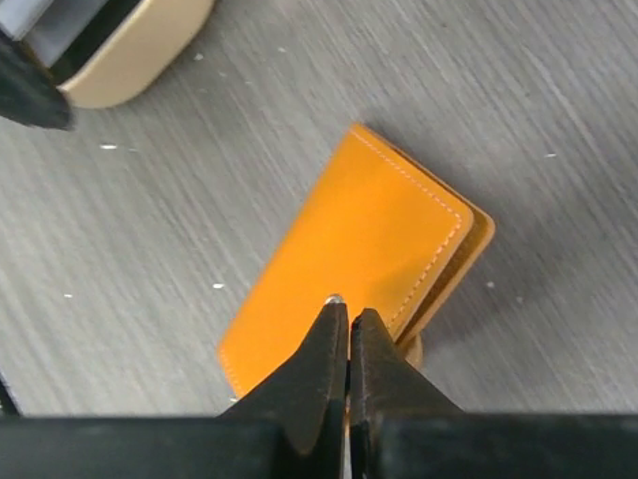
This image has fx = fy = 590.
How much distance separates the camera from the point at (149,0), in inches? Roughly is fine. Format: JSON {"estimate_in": 8}
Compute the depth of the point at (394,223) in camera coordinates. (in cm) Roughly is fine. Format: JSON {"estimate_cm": 18}
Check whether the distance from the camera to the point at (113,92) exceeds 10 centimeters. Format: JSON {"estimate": true}
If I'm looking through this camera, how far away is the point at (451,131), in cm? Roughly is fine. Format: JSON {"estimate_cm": 22}
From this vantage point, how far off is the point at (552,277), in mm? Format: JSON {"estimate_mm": 207}
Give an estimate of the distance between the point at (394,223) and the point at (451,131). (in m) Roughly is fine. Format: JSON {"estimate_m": 0.06}
